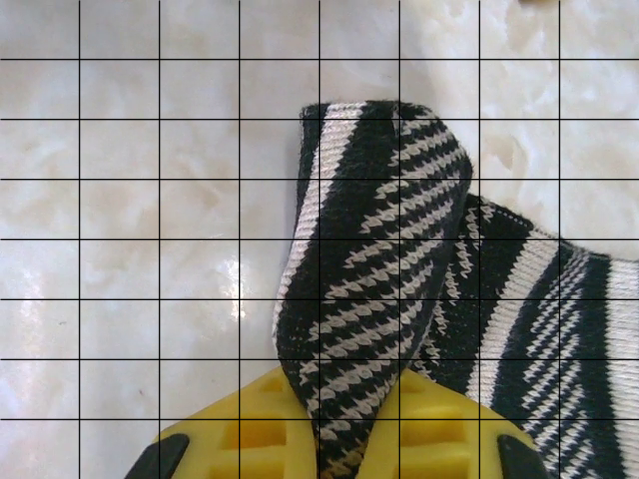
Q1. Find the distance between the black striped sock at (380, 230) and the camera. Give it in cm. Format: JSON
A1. {"value_cm": 7.7}

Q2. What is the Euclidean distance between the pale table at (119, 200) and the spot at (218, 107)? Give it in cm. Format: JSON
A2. {"value_cm": 4.3}

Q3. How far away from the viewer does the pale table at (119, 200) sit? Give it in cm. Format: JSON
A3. {"value_cm": 11.3}

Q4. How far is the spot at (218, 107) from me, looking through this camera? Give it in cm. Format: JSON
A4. {"value_cm": 12.7}

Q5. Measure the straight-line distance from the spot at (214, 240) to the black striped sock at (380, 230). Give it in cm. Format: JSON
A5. {"value_cm": 5.7}

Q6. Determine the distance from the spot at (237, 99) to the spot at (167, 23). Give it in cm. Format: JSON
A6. {"value_cm": 3.7}

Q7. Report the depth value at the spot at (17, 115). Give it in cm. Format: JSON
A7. {"value_cm": 11.3}

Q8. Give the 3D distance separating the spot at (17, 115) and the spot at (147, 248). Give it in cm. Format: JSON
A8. {"value_cm": 5.5}

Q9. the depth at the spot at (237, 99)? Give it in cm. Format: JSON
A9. {"value_cm": 12.9}

